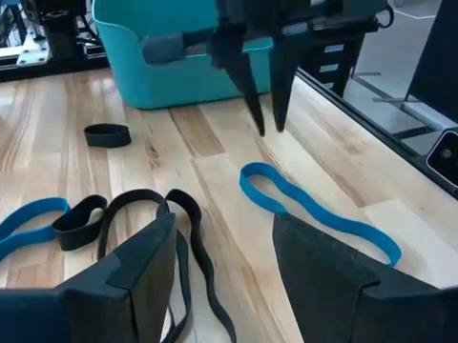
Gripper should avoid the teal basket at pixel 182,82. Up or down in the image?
Down
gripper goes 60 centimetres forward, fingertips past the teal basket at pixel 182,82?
Yes
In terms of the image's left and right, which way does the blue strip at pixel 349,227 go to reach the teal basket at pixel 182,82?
Left
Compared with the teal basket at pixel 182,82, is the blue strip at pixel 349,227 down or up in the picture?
Down
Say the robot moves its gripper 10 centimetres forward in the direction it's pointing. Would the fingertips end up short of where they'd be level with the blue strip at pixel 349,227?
Yes
